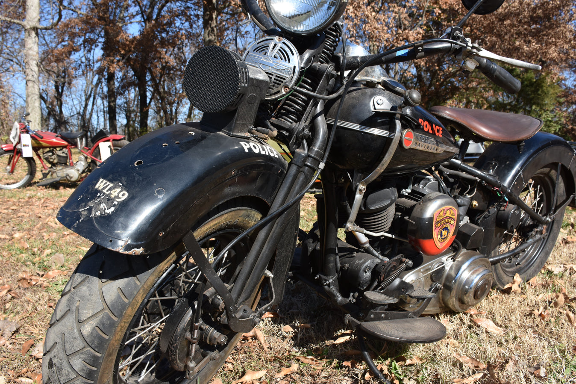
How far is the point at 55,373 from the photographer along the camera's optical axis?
1266mm

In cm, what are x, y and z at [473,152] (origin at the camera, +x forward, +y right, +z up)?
(771, 372, 79)

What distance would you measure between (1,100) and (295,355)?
57.8ft

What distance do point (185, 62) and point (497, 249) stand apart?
54.0 ft

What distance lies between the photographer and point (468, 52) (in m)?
1.64

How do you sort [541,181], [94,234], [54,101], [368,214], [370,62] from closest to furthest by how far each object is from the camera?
[94,234] → [370,62] → [368,214] → [541,181] → [54,101]

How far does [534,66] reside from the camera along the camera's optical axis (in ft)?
5.45

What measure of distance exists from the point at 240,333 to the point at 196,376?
0.27 m

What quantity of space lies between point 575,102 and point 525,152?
63.1 ft

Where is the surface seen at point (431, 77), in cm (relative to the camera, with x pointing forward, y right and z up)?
(1493, 556, 444)

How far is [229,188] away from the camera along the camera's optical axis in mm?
1428

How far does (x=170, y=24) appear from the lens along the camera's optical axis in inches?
598

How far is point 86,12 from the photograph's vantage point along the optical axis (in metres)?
15.3

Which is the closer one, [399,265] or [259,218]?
[259,218]

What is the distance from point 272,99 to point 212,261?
691 mm

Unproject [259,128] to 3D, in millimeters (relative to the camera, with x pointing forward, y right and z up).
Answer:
(1605, -118, 266)

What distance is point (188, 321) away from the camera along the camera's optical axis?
1514 millimetres

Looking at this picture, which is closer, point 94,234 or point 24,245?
point 94,234

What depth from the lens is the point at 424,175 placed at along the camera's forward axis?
2.30 m

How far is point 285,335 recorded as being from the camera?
2382mm

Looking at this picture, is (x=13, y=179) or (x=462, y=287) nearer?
(x=462, y=287)

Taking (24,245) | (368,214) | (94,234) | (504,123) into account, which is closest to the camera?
(94,234)

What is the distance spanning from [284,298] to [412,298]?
3.30ft
